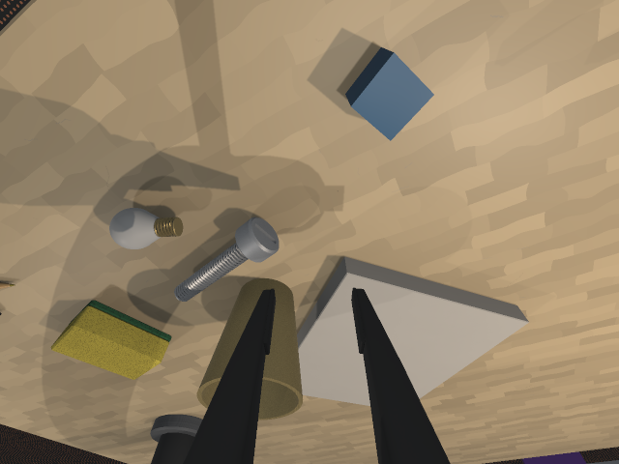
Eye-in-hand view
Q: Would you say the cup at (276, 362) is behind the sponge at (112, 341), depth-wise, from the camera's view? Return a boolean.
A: false
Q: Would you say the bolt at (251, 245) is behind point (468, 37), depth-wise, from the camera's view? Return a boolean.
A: true
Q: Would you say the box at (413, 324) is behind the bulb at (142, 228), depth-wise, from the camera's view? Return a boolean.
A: true
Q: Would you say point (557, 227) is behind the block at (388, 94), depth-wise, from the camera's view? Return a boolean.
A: true
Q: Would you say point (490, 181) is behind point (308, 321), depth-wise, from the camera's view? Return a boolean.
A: false
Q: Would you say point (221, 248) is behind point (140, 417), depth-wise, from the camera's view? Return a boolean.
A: false
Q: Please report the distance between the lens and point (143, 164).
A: ~0.185 metres
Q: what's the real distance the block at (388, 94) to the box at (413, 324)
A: ~0.205 metres
